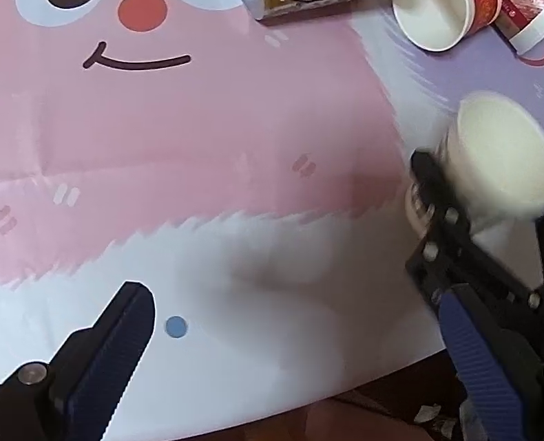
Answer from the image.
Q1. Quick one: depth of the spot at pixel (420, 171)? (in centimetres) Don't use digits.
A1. Twenty-three centimetres

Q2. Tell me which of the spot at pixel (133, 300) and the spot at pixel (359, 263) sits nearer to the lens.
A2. The spot at pixel (133, 300)

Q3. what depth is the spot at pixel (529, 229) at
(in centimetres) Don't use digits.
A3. Thirty-three centimetres

